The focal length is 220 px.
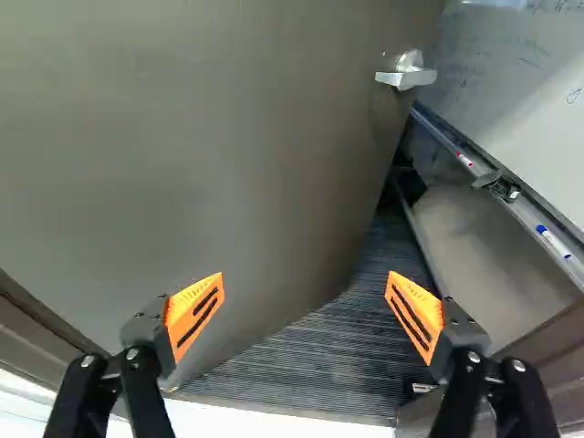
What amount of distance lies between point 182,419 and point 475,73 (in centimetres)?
195.5

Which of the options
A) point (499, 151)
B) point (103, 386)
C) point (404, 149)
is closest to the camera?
point (103, 386)

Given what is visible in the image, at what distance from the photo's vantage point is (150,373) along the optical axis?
0.095 m

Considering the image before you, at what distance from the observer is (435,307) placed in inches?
5.35

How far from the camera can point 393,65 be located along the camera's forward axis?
529mm

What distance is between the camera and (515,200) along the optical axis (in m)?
0.725

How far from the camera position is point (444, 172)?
4.723 feet

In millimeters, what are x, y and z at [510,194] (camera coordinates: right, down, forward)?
(711, -110, 724)

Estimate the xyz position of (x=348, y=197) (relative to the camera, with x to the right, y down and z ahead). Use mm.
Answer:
(167, -103, 758)

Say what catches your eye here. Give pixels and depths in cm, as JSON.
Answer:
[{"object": "door panel", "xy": [202, 147], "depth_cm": 44.3}, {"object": "whiteboard", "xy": [538, 101], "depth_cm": 66.1}]

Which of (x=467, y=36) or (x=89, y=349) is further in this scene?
(x=467, y=36)

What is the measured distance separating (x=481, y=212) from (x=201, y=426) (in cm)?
156.8

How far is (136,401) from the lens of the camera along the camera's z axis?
0.084 meters

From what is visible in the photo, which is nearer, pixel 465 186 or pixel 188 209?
pixel 188 209

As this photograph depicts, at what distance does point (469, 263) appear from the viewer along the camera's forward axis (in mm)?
1096

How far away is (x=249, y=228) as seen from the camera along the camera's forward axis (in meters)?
0.624

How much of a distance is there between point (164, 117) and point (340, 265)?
86.1 centimetres

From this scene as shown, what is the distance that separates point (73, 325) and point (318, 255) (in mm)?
715
